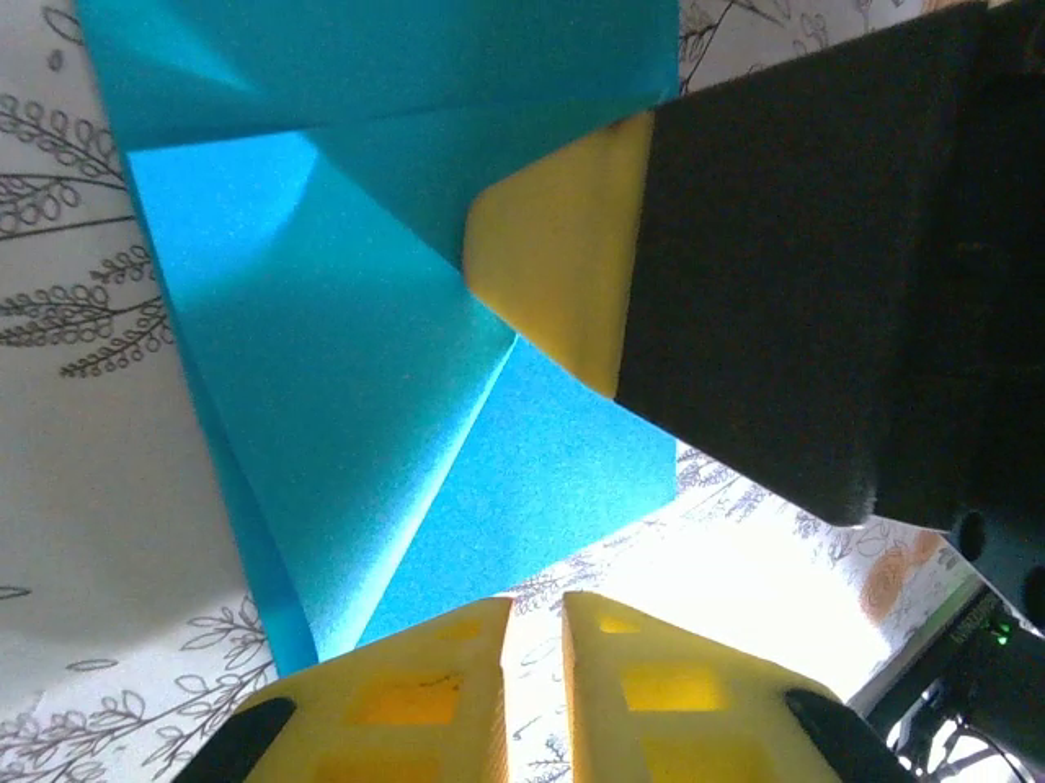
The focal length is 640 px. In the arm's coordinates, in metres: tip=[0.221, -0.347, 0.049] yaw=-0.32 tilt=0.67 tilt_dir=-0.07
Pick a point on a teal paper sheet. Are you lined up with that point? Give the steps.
Teal paper sheet: at (343, 354)
Going straight down, the gripper lands at: (431, 536)
Error right in the picture ≈ -0.013 m
Error up in the picture ≈ 0.037 m
Picture right, in the arm's axes = (cos(yaw), sin(yaw)) = (cos(-0.32), sin(-0.32)) = (0.949, -0.315)
Picture up, in the arm's axes = (-sin(yaw), cos(yaw)) = (0.315, 0.949)
Move = error right × picture right + error up × picture up = -0.013 × (0.949, -0.315) + 0.037 × (0.315, 0.949) = (-0.001, 0.039) m
Target = tip + move = (0.221, -0.347) + (-0.001, 0.039) = (0.220, -0.308) m
Length of the move = √((-0.001)² + 0.039²) = 0.039 m
Lined up (within 0.02 m)? 0.039 ≥ 0.02, so no
